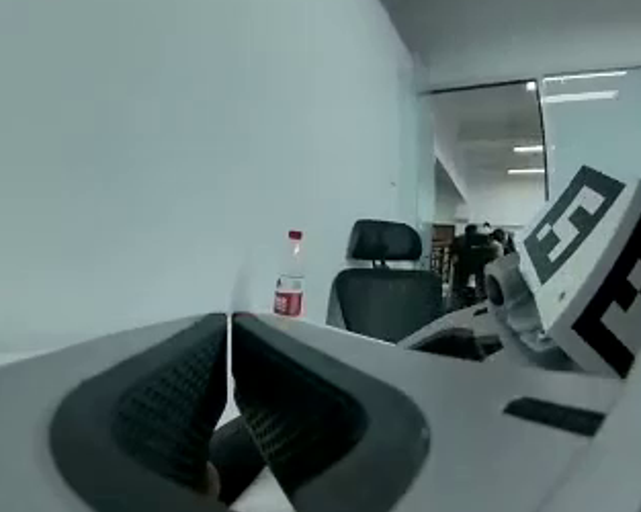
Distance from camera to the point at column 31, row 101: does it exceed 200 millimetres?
yes

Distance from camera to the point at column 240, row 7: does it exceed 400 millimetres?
yes

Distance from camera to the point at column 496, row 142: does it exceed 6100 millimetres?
no

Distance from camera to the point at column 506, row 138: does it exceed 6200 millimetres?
no

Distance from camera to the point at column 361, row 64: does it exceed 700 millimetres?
yes

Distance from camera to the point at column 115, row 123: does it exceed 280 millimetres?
yes

